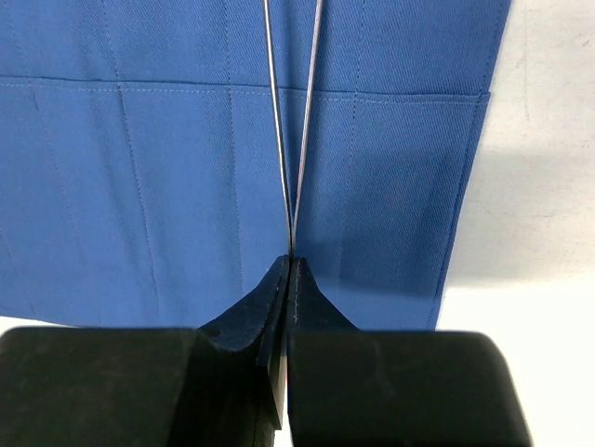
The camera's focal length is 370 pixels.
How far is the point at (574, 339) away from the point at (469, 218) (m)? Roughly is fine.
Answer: 0.08
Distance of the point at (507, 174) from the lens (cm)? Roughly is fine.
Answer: 13
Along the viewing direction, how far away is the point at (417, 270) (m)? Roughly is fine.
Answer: 0.15
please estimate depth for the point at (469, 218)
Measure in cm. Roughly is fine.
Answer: 14
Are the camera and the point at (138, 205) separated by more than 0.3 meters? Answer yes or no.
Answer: no
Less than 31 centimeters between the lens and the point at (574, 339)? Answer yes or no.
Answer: yes
